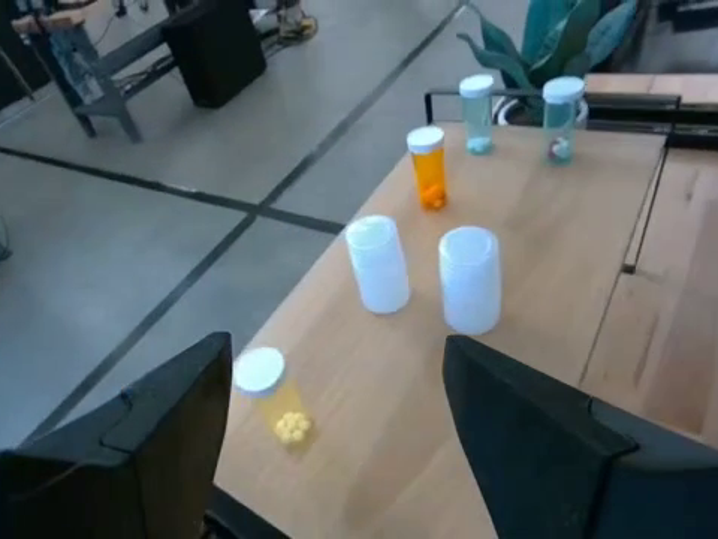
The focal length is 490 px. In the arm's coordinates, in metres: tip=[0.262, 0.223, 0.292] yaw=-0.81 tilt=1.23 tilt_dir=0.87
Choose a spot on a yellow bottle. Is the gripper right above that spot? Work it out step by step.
Yellow bottle: pixel (269, 393)
Where the gripper would land: below the image
Offset right in the image ≈ -0.059 m
Offset up in the image ≈ 0.073 m
Image right, in the arm's axes = (cos(yaw), sin(yaw)) = (cos(-0.81), sin(-0.81)) = (0.689, -0.724)
Image up, in the arm's axes = (-sin(yaw), cos(yaw)) = (0.724, 0.689)
Move = offset right * image right + offset up * image up = -0.059 * (0.689, -0.724) + 0.073 * (0.724, 0.689) = (0.012, 0.093) m
Goal = tip + move = (0.262, 0.223) + (0.012, 0.093) = (0.274, 0.316) m
Length of the move = sqrt(0.012^2 + 0.093^2) = 0.094 m
Lined up (within 0.02 m)? 0.094 >= 0.02, so no
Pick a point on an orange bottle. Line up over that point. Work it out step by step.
Orange bottle: pixel (430, 166)
Where the gripper would land: below the image
Offset right in the image ≈ 0.055 m
Offset up in the image ≈ 0.262 m
Image right, in the arm's axes = (cos(yaw), sin(yaw)) = (cos(-0.81), sin(-0.81)) = (0.689, -0.724)
Image up, in the arm's axes = (-sin(yaw), cos(yaw)) = (0.724, 0.689)
Move = offset right * image right + offset up * image up = 0.055 * (0.689, -0.724) + 0.262 * (0.724, 0.689) = (0.228, 0.141) m
Goal = tip + move = (0.262, 0.223) + (0.228, 0.141) = (0.490, 0.364) m
Length of the move = sqrt(0.228^2 + 0.141^2) = 0.268 m
Lined up already (within 0.02 m)? 0.268 >= 0.02, so no
